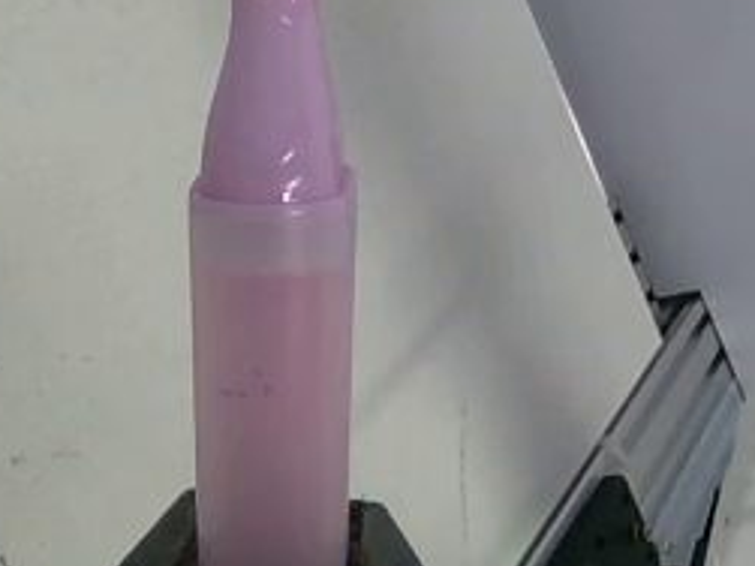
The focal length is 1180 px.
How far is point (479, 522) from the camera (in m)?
0.577
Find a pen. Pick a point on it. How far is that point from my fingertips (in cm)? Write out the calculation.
Where the fingertips would meet: at (288, 521), depth ≈ 14.9 cm
Pen: at (272, 404), depth ≈ 10.3 cm
Ahead = object depth − fingertip depth = 10.3 − 14.9 = -4.6 cm
Right of the fingertips ≈ 0.0 cm
Down from the fingertips ≈ -1.6 cm
Distance = √(ahead² + right² + down²) = √((-4.6)² + 0.0² + (-1.6)²) = 4.9 cm
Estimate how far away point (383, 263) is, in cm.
54.7
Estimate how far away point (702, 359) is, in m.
0.787
